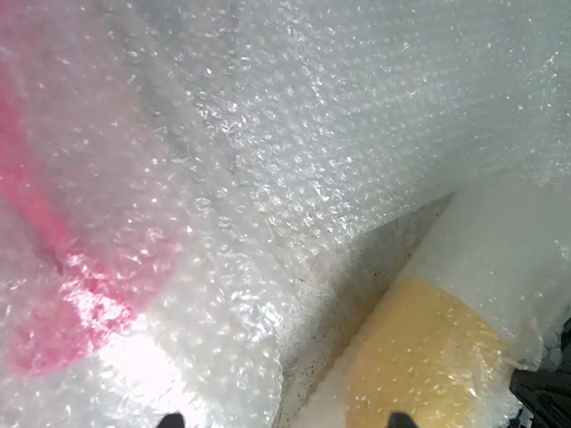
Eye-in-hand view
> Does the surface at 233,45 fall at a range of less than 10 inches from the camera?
Yes.
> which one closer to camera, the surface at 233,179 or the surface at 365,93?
The surface at 233,179.
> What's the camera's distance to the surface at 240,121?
About 9 inches.
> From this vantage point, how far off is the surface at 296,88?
About 10 inches.
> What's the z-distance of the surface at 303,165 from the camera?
About 10 inches.
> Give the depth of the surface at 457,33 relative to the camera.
About 12 inches.
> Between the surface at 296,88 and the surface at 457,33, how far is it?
About 6 inches.
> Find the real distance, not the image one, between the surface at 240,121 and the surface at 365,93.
About 4 inches.
